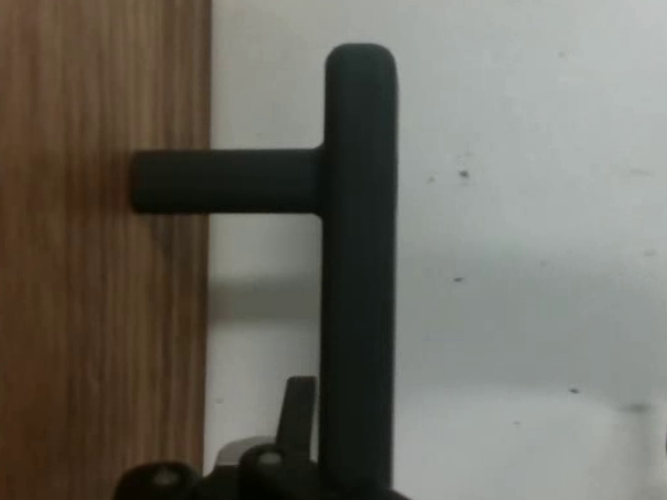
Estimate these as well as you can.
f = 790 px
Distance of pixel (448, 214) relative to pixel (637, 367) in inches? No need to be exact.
3 inches

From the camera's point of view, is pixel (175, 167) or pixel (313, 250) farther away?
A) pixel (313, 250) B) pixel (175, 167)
A

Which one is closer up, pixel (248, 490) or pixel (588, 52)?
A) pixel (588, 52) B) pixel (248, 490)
B

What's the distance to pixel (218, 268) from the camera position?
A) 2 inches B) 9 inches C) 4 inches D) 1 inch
B

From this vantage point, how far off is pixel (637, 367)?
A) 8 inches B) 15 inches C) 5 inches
A

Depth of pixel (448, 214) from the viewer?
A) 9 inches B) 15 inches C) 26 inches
A

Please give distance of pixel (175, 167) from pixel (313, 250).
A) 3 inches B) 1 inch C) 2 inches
A

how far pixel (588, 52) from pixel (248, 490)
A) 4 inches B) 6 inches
B

